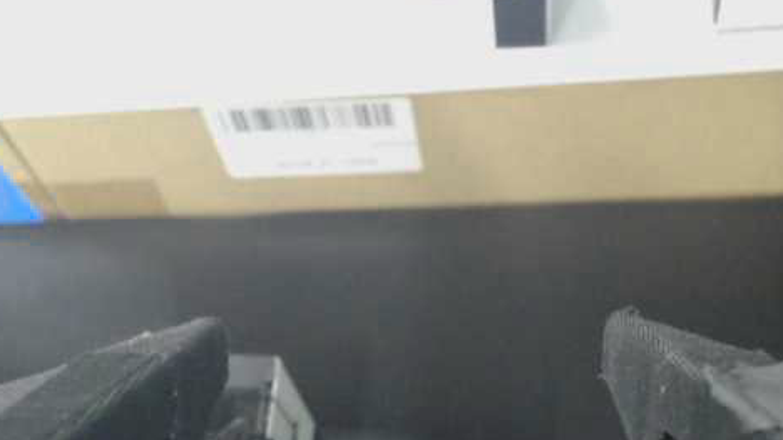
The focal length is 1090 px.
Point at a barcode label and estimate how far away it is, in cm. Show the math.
Pixel: (313, 134)
Edges: (214, 141), (415, 134)
Size in pixels = √((415 − 214)² + (141 − 134)²) = 201 px
Physical size ≈ 6.8 cm
Depth = focal length × physical size / size in pixels = 1090 × 6.8 / 201 = 36.9 cm
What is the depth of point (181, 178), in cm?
39.1
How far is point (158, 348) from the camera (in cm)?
13.1
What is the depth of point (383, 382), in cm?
36.8
